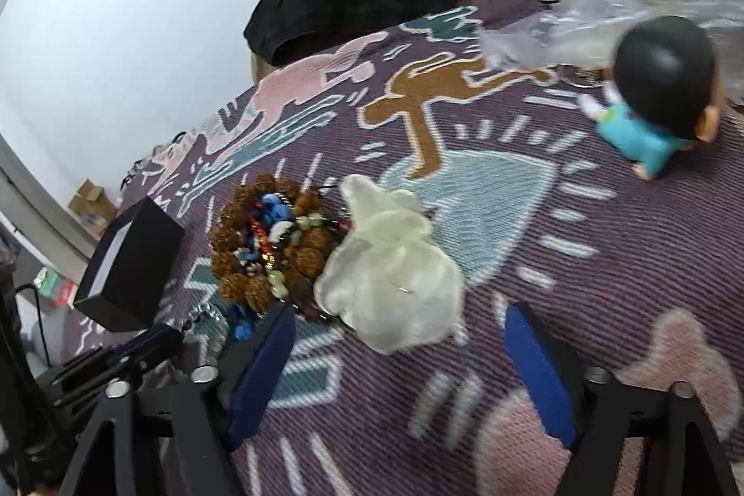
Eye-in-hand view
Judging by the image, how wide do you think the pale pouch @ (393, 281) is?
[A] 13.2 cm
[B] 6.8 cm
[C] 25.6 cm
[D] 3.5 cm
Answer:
[B] 6.8 cm
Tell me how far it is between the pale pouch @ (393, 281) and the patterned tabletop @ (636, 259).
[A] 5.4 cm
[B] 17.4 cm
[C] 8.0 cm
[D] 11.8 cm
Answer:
[D] 11.8 cm
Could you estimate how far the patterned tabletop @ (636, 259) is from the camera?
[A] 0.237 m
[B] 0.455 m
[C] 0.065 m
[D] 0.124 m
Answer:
[D] 0.124 m
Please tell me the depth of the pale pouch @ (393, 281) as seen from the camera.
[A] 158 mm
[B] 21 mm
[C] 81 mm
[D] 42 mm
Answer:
[A] 158 mm
